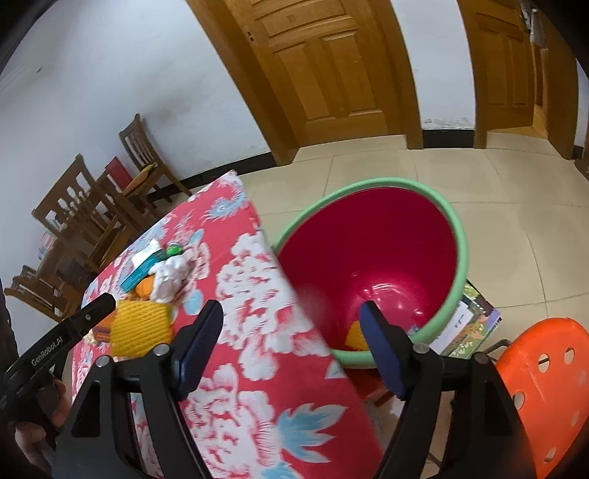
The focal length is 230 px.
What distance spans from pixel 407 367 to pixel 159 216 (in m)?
1.95

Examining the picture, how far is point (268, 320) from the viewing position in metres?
0.21

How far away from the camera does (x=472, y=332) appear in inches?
12.39

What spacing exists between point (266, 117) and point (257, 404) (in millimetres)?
1461

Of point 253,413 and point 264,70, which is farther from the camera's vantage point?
point 264,70

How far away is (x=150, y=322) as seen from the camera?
22.8 cm

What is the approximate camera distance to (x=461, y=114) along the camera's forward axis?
0.84 metres

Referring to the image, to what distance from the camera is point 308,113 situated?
137.2 cm

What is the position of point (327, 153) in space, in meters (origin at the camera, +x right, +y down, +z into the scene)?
(0.235, -0.612, 1.434)

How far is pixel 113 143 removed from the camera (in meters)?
1.63

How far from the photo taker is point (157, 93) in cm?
119.7

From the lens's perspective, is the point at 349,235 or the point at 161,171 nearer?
the point at 349,235

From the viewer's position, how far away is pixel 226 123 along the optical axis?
4.478 feet

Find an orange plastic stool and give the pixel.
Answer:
(544,386)

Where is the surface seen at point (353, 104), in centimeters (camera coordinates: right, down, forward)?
(39.3, -90.5, 122.5)

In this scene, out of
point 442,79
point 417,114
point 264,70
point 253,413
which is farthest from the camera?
point 264,70

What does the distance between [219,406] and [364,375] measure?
158 mm

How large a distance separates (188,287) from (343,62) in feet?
4.68

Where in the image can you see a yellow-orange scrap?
(355, 333)
